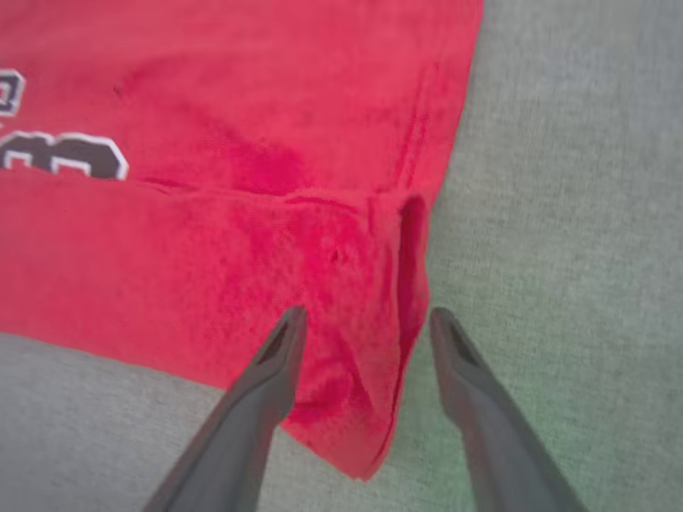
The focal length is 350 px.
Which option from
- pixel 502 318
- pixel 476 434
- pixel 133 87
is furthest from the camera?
pixel 133 87

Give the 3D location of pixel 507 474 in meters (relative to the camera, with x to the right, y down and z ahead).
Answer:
(0.029, 0.038, 0.059)

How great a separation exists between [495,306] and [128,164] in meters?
0.164

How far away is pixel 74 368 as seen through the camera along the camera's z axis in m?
0.161

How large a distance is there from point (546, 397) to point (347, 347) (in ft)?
0.232

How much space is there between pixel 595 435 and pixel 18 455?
0.250 meters

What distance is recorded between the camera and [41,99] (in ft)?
0.573

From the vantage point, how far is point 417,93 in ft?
0.445

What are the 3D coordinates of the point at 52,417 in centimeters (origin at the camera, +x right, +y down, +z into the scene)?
(-13.4, 7.4, 16.3)

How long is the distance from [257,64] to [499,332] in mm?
146

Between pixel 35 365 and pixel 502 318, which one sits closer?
pixel 502 318

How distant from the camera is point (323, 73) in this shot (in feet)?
0.469

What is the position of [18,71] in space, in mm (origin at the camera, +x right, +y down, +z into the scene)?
(-166, -95, 178)

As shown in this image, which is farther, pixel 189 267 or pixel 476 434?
pixel 189 267

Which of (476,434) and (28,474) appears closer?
(476,434)

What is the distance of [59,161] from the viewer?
16.2cm

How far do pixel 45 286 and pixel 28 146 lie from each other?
2.70 inches

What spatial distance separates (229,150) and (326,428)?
11.5cm

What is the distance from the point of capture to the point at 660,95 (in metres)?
0.124

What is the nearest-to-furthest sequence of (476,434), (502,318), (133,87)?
1. (476,434)
2. (502,318)
3. (133,87)

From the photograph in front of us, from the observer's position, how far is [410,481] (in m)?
0.126

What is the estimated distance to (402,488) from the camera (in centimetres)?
12.6

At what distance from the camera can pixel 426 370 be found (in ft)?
0.416
